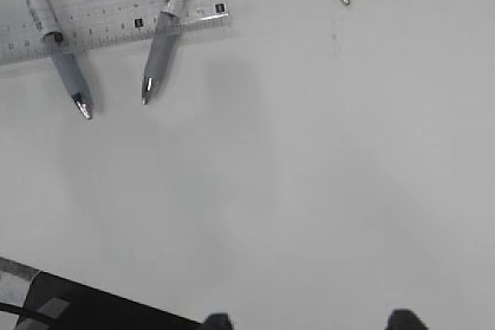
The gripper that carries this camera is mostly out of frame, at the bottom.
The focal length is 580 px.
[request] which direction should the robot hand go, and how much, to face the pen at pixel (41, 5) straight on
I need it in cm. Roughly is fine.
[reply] 15 cm to the left; 4 cm up
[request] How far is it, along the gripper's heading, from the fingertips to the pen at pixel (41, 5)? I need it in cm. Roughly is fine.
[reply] 28 cm
